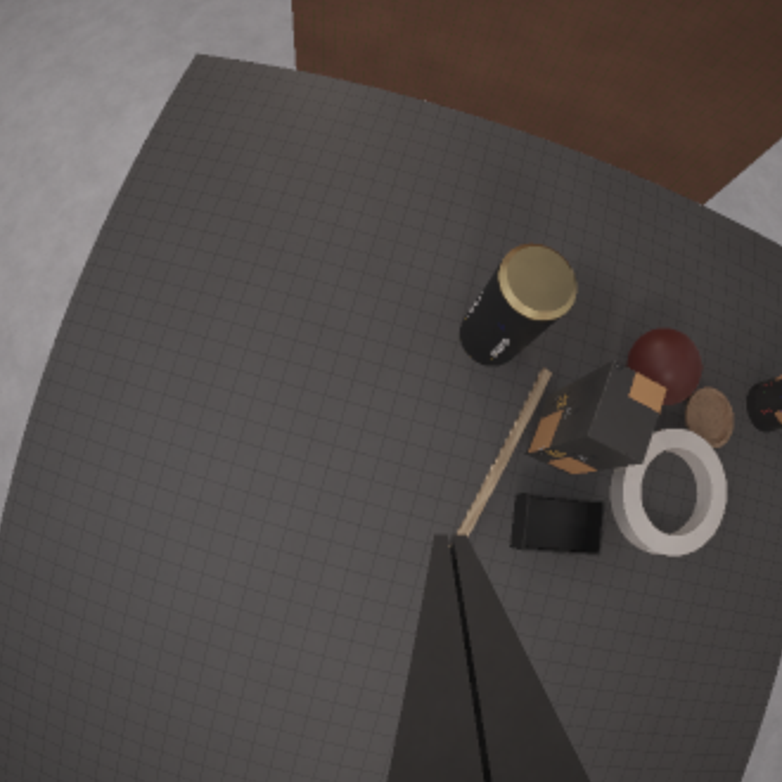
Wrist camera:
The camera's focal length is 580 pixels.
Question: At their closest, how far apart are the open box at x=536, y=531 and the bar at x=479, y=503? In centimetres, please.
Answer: 2.0

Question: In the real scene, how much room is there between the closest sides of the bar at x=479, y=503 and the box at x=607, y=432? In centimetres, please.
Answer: 0.6

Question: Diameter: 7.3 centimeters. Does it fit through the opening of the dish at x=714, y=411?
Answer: No.

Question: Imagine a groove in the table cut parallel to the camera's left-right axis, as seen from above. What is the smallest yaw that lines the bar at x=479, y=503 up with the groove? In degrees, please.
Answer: 61

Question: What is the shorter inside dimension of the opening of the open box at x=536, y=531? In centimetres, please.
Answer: 4.0

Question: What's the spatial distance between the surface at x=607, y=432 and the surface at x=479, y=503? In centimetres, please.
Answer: 14.0

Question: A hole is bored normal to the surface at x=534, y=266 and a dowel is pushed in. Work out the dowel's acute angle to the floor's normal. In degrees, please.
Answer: 0

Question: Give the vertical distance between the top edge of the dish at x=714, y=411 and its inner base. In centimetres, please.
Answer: 0.7

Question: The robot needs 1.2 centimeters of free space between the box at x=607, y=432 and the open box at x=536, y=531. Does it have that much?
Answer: Yes.

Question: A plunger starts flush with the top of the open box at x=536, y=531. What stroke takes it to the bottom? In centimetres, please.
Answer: 3.0

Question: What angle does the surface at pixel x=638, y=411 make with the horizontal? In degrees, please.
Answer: 0

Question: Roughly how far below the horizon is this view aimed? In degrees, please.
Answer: 78

